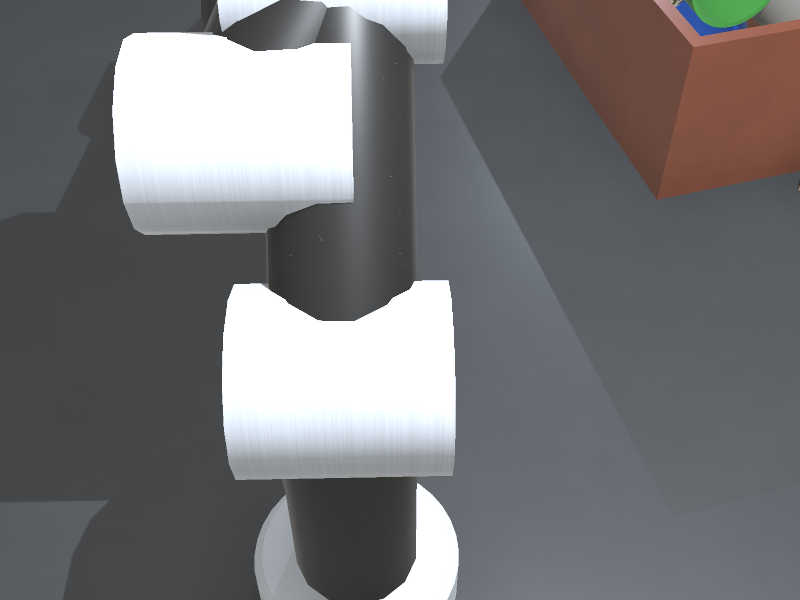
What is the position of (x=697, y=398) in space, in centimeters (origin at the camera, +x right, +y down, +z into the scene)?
(16.8, 5.6, 57.3)

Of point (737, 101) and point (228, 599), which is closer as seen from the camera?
point (228, 599)

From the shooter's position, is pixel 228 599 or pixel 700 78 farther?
pixel 700 78

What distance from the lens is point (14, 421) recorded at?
0.564 metres

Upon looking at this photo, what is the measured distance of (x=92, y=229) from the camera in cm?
67.0

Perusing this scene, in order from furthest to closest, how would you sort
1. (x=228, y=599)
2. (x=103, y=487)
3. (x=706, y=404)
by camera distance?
(x=706, y=404), (x=103, y=487), (x=228, y=599)

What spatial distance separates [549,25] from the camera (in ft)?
2.649

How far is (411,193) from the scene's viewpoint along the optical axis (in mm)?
369

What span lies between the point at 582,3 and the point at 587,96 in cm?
6.8

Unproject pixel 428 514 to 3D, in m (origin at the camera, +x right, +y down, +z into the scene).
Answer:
(0.014, 0.102, 0.483)

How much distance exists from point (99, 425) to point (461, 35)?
0.442 m

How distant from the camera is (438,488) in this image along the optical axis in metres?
0.534

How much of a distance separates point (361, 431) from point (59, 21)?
0.627 m

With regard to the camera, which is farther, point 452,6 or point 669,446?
point 452,6

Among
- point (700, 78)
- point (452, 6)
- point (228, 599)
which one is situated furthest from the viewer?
point (452, 6)

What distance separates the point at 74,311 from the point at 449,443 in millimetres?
349

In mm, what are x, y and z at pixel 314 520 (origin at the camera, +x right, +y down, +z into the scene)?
(-34, 88, 406)

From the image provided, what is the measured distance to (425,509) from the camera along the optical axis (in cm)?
48.5

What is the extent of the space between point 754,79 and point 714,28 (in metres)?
0.107

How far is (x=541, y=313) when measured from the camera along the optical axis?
24.29 inches

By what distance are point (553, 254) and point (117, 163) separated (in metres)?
0.368

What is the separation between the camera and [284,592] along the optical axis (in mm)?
457

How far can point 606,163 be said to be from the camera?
2.338 ft
